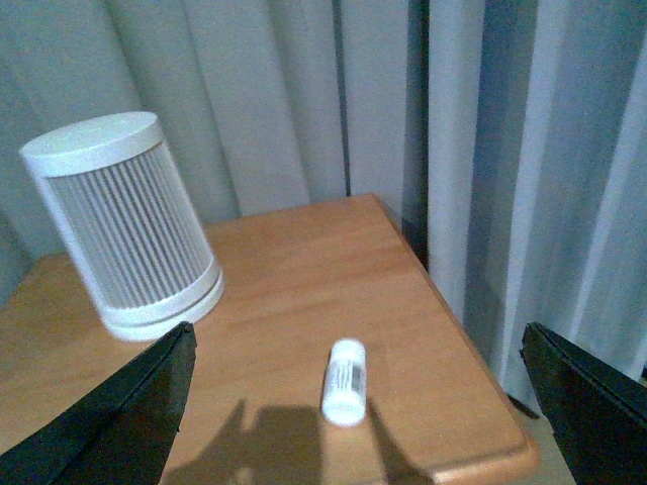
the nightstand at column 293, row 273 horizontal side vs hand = left
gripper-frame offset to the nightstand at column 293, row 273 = 0.041 m left / 0.171 m down / 0.285 m forward
